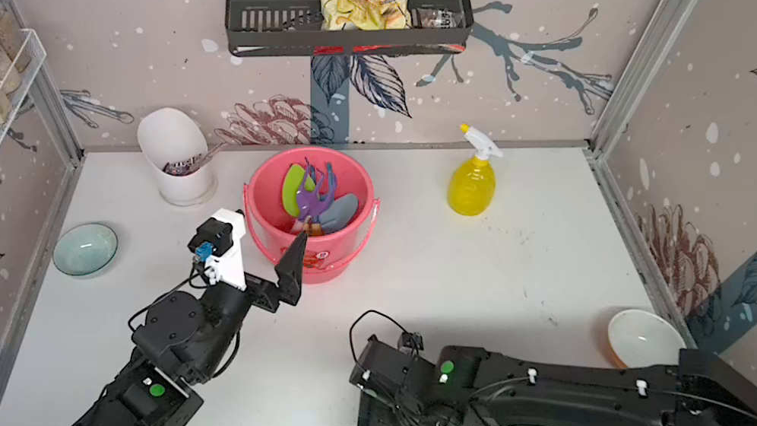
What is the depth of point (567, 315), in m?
0.964
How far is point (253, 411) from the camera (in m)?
0.871
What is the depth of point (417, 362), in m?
0.652
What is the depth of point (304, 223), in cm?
99.0
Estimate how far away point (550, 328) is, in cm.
96.5
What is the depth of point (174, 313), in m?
0.549
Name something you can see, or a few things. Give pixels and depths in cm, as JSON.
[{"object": "green toy shovel yellow handle", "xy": [289, 187], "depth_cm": 99.8}, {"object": "purple toy rake pink handle", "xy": [318, 187], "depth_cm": 97.9}]
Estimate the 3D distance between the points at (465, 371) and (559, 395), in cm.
9.7
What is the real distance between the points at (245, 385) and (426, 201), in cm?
51.2
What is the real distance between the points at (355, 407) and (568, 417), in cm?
42.2
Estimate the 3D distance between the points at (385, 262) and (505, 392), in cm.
51.5
